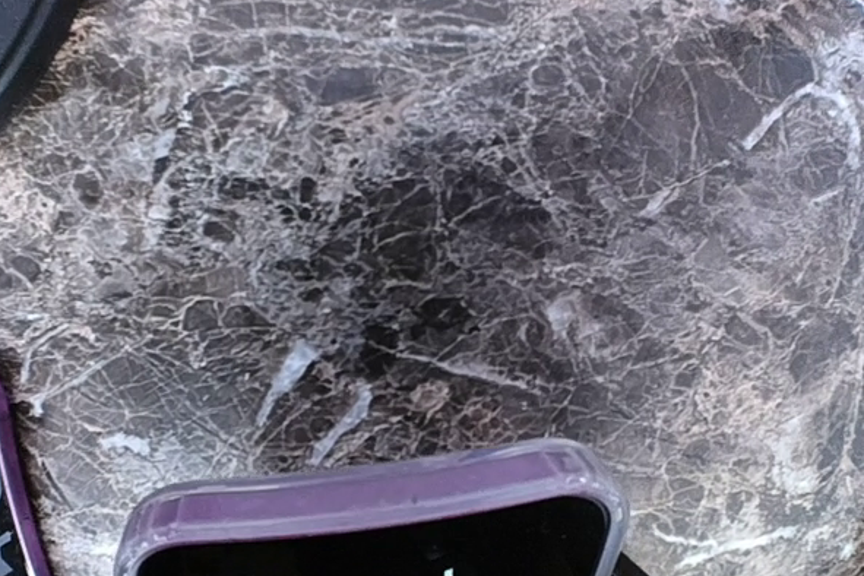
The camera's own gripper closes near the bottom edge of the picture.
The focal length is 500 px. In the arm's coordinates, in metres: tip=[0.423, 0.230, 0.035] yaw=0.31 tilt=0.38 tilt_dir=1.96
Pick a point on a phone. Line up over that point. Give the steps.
Phone: pixel (369, 544)
Where the gripper would land: (387, 517)
Offset right in the picture ≈ 0.000 m
Offset up in the picture ≈ 0.022 m (measured in the arm's xy plane; from this camera angle, the point appears below the landing spot)
Picture right, in the arm's axes = (cos(yaw), sin(yaw)) = (cos(0.31), sin(0.31)) = (0.952, 0.305)
Picture up, in the arm's axes = (-sin(yaw), cos(yaw)) = (-0.305, 0.952)
Move = offset right × picture right + offset up × picture up = 0.000 × (0.952, 0.305) + 0.022 × (-0.305, 0.952) = (-0.007, 0.021) m
Goal = tip + move = (0.423, 0.230) + (-0.007, 0.021) = (0.416, 0.251) m
Distance to move = √((-0.007)² + 0.021²) = 0.022 m
Lined up before moving (within 0.02 m)? 0.022 ≥ 0.02, so no
